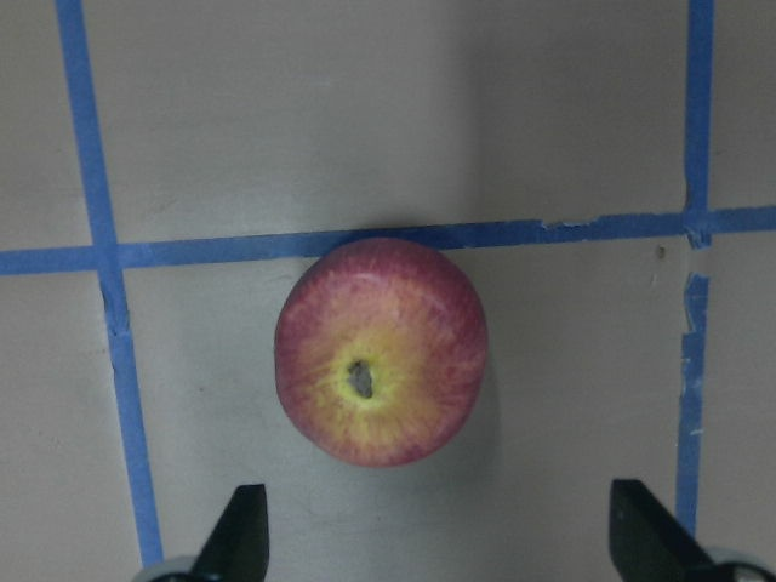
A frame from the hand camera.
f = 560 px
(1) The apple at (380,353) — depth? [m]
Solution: ~0.175 metres.
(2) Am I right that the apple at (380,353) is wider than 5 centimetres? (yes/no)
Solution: Yes.
